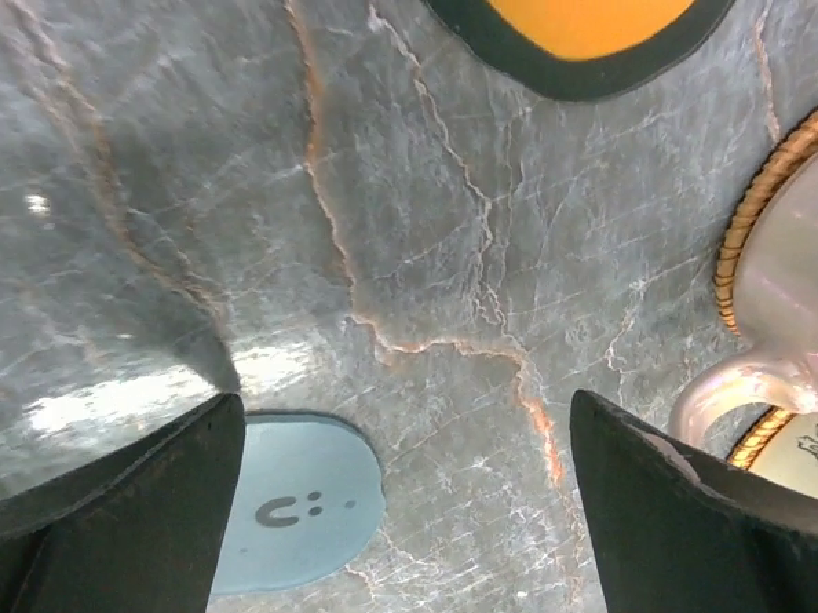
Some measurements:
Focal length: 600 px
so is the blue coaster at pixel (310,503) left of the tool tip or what Yes
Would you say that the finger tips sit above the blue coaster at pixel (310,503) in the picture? Yes
